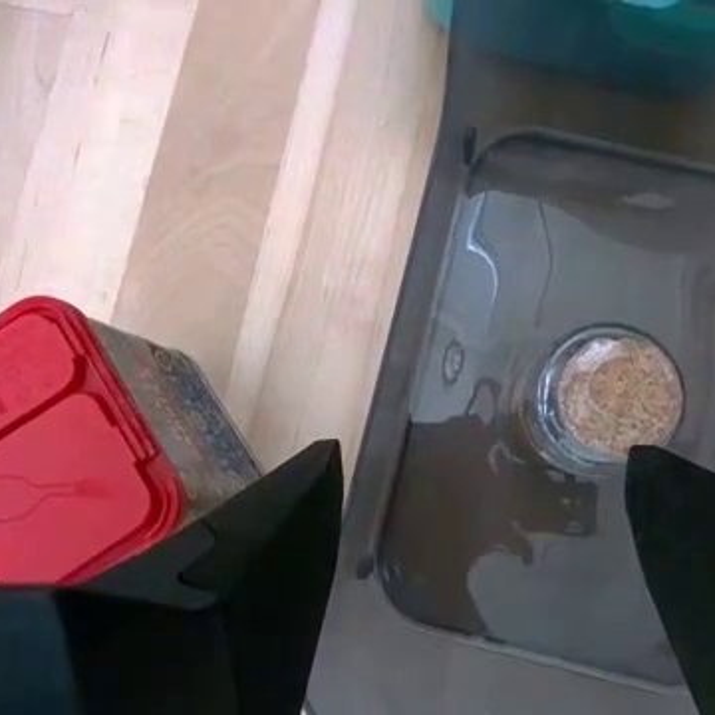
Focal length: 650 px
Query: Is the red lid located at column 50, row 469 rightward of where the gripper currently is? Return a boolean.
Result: false
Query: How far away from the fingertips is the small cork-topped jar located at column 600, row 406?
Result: 0.061 meters, roughly.
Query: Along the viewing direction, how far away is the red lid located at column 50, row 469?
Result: It's about 0.142 meters away.
